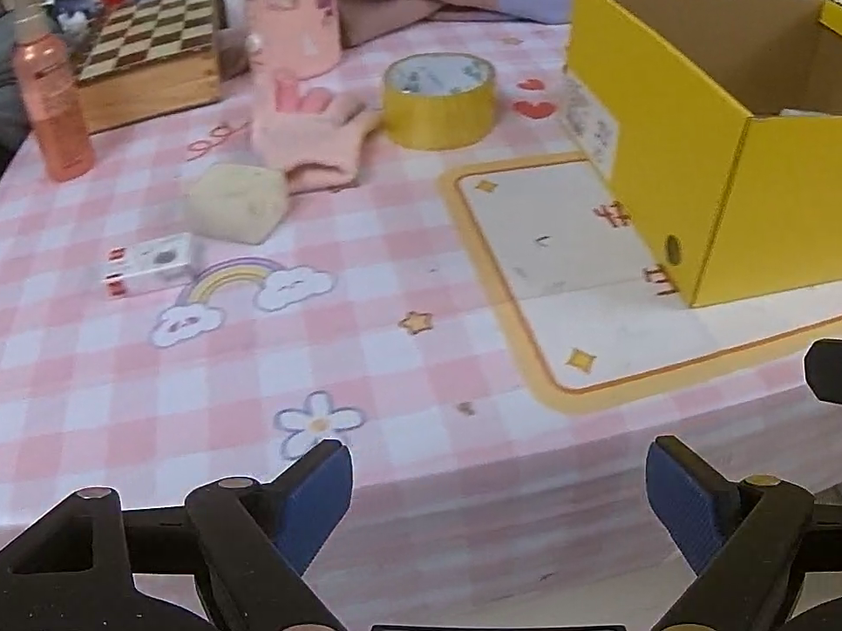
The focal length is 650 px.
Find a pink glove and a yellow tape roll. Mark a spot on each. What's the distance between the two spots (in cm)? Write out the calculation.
Pink glove: pixel (313, 138), depth ≈ 42.8 cm
Yellow tape roll: pixel (438, 98), depth ≈ 43.7 cm
Offset in the image plane ≈ 9.1 cm
Depth offset = 43.7 - 42.8 = 0.9 cm
Total distance = √(offset in the image plane² + depth offset²) = √(9.1² + 0.9²) = 9.1 cm
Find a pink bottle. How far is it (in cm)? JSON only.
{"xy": [42, 67], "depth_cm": 36.0}
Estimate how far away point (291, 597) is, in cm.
6.7
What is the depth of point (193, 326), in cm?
32.1
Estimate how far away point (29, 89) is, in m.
0.364
